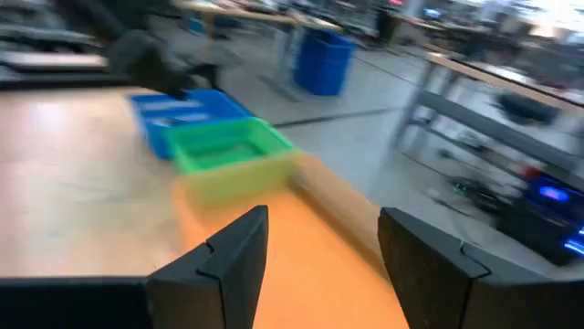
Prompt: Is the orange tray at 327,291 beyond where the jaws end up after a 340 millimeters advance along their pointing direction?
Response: no

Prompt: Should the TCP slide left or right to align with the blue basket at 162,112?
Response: left

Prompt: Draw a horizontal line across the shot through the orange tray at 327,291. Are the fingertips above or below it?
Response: above

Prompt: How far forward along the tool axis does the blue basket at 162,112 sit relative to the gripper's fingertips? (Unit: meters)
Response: 0.383 meters

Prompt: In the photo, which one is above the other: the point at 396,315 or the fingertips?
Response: the fingertips

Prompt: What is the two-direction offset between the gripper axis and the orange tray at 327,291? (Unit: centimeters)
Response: right by 2.4 centimeters, down by 17.3 centimeters

